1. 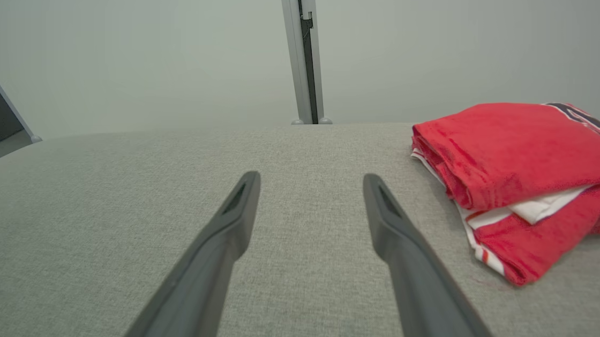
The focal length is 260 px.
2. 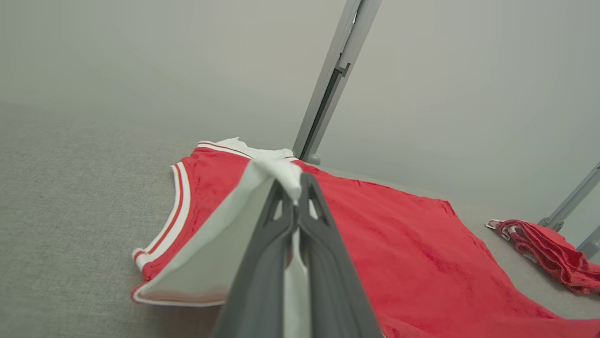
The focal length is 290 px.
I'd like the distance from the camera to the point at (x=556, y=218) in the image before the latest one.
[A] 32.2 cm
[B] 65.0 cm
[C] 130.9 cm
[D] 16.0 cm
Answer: D
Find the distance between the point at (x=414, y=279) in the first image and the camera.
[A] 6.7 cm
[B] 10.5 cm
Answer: A
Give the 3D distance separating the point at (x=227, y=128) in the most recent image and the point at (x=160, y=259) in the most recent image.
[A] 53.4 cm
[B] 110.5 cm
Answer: A
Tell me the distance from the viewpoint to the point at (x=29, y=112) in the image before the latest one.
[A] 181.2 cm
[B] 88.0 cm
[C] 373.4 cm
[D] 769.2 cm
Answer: B
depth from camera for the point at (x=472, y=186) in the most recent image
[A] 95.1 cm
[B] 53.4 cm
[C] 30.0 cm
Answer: A
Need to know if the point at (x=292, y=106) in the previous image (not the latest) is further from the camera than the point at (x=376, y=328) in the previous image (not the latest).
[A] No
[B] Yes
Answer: B
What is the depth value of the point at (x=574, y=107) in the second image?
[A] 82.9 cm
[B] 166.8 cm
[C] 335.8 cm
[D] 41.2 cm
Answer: A
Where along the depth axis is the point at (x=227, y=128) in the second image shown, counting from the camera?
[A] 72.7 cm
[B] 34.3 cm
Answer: A
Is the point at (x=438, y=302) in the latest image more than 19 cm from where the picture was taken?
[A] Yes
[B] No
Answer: A
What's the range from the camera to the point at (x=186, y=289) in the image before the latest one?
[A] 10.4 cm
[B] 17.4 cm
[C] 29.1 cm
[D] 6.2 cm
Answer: D
